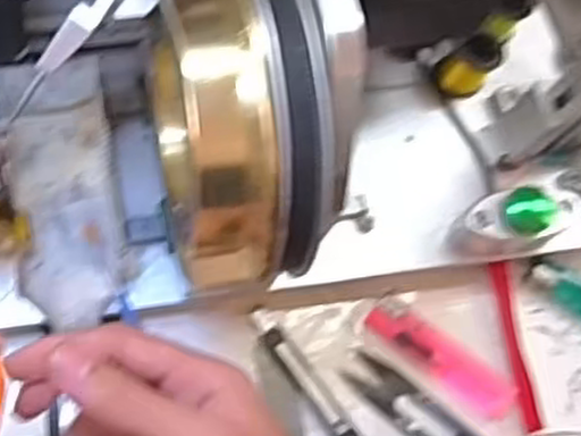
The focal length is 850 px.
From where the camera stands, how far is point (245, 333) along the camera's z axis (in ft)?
1.45

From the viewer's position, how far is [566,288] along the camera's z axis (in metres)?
0.48

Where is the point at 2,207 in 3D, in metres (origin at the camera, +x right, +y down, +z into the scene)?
(-0.123, -0.004, 0.349)

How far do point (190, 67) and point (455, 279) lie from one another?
9.69 inches

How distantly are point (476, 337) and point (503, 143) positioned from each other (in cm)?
10.4

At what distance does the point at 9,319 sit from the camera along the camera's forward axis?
396mm

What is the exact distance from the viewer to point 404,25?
1.548ft

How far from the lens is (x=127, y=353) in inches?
12.14

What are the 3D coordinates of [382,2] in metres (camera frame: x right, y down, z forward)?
(0.048, -0.114, 0.461)

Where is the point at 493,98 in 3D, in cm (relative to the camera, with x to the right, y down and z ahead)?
(10.9, -6.6, 49.0)

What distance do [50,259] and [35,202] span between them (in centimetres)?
3.1

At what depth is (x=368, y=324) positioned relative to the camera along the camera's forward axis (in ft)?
1.49

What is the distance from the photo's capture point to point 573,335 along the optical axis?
47.9cm

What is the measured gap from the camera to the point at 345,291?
1.507 ft

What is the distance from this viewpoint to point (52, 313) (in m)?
0.40

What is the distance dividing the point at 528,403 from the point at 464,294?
62 mm

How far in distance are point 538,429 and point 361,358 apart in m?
0.09

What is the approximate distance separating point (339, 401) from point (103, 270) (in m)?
0.13
